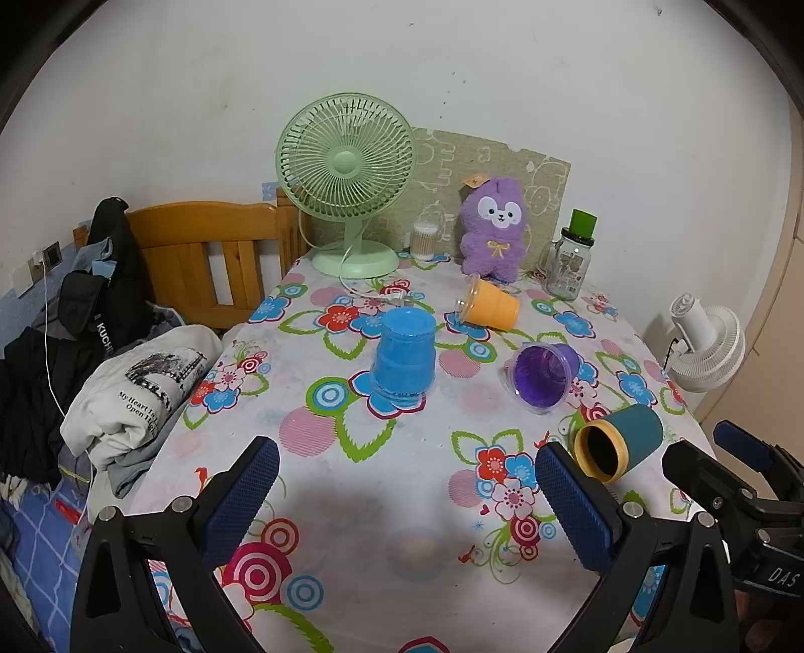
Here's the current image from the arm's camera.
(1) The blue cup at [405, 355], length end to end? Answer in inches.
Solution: close to 4.1 in
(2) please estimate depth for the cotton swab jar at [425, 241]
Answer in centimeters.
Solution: Depth: 62.2 cm.
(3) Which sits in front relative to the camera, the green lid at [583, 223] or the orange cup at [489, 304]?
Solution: The nearer one is the orange cup.
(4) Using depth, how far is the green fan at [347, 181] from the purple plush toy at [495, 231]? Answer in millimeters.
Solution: It's about 299 mm.
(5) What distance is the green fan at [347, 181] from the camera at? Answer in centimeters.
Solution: Roughly 40.2 cm from the viewpoint.
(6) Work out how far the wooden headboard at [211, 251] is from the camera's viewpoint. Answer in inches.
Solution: About 26.1 in from the camera.
